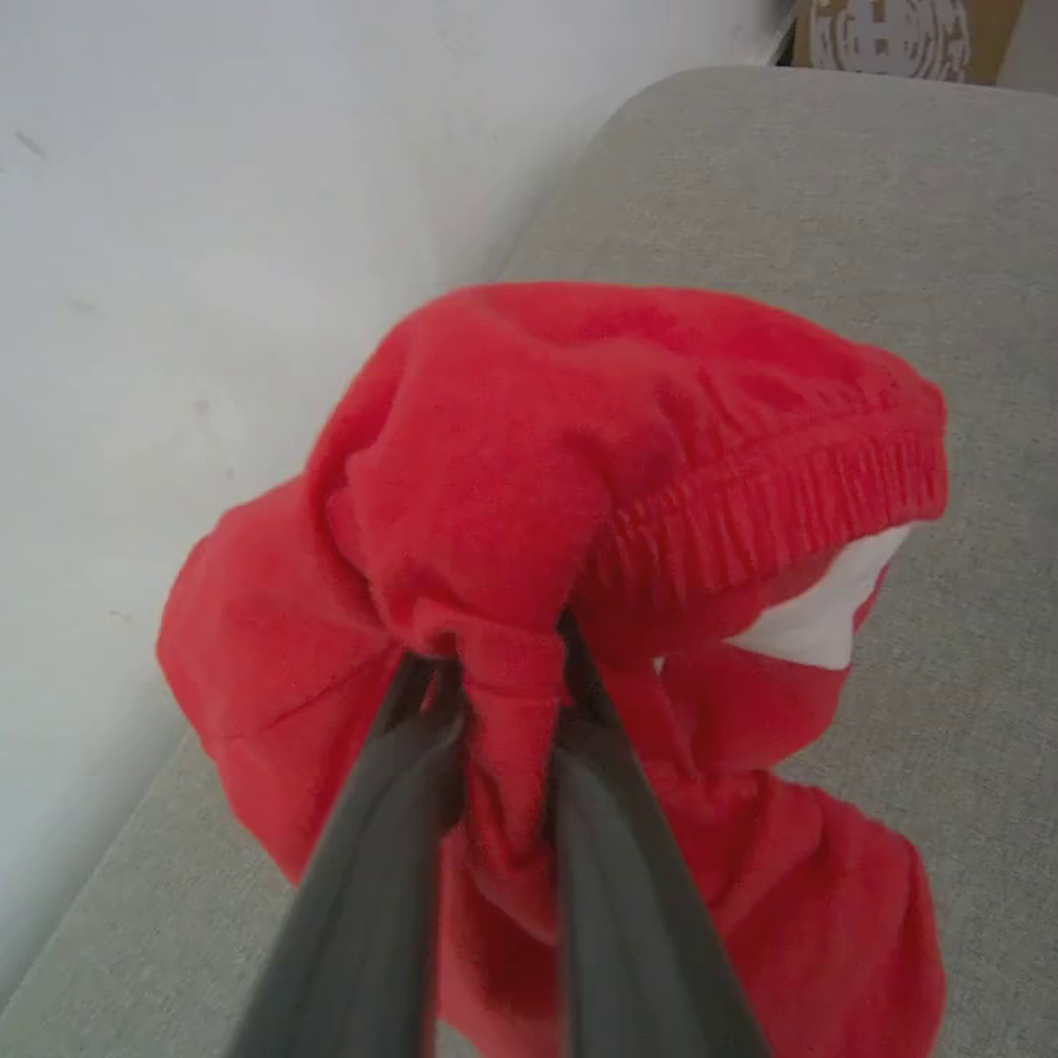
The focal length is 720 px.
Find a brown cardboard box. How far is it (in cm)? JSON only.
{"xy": [908, 38], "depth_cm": 88.5}
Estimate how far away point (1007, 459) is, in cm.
33.7
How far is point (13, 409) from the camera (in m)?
0.32
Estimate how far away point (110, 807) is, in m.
0.47
